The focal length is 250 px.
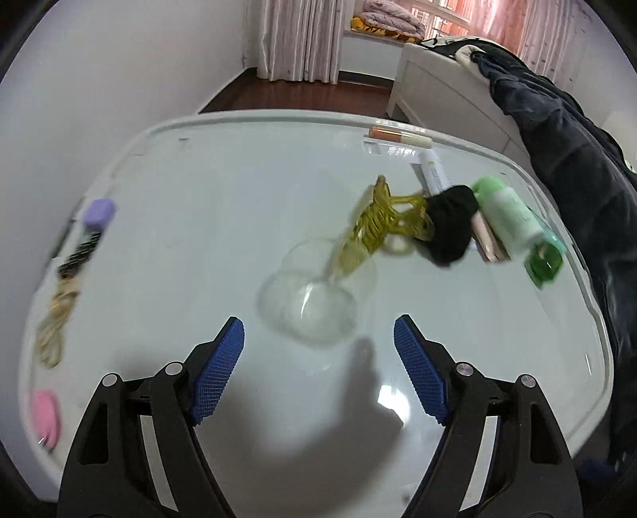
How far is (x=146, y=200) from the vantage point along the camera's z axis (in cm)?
17.8

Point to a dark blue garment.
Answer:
(565, 132)

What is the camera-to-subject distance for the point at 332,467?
3.62 inches

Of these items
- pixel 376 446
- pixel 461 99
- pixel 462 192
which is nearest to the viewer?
pixel 376 446

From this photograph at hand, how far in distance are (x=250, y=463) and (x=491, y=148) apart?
0.72 metres

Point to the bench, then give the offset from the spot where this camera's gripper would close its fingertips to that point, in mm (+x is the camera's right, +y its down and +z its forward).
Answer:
(223, 207), offset (-75, -75, 51)

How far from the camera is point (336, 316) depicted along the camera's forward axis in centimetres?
14.3

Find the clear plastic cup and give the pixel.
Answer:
(315, 299)

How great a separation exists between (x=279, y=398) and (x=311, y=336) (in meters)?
0.04

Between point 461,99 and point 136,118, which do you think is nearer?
point 136,118

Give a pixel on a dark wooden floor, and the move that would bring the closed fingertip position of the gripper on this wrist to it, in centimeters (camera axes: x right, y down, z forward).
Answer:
[303,94], offset (-10.2, -108.0, 117.5)

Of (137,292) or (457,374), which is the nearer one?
(457,374)

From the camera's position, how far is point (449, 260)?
0.561ft

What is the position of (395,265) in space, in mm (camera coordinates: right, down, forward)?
(54, 5, 168)

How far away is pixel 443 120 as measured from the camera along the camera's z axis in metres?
0.68

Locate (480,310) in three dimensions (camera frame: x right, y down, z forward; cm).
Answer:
(12.2, 3.9, 15.4)

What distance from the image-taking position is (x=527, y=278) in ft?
0.58

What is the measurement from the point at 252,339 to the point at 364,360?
0.06m

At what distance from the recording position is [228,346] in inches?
3.71

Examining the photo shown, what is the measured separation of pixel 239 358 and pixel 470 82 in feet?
2.69

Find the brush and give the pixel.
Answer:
(78, 255)

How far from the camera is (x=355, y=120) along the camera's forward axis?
10.89 inches
